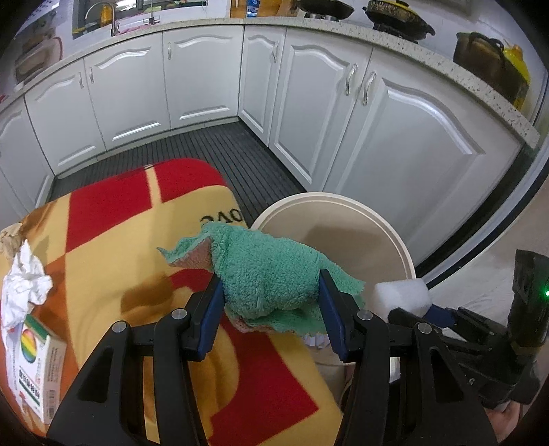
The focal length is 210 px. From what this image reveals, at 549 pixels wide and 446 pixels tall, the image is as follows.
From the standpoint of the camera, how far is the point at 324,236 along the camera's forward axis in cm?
40.4

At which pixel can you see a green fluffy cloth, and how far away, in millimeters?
(270, 270), 104 millimeters

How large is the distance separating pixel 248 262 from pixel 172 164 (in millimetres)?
219

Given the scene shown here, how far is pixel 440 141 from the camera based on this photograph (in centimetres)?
34.2

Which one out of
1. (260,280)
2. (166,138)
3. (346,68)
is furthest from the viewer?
(166,138)

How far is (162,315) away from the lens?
5.63 inches

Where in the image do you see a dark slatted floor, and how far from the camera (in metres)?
(233,154), 1.119 metres

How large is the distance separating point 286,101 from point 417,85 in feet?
1.96

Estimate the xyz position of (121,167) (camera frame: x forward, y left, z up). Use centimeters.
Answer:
(97.4, 87.3, 33.0)

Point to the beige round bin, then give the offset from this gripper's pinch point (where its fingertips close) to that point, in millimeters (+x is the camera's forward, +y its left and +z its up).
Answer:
(398,247), offset (177, -211, -4)

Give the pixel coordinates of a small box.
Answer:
(33,367)

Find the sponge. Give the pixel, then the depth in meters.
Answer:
(403, 294), 0.153 meters

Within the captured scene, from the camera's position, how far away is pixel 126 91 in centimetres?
78.9

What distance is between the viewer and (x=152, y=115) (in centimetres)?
100.8

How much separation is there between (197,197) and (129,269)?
105 mm

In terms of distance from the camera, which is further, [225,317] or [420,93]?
[420,93]

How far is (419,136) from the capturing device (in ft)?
1.27

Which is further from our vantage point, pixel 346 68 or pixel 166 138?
pixel 166 138

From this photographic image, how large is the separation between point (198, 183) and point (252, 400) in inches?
8.86

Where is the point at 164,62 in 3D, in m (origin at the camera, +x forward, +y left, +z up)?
(0.782, 0.586, 0.882)

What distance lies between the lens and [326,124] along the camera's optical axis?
0.67 m

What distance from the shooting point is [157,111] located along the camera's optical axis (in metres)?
1.00
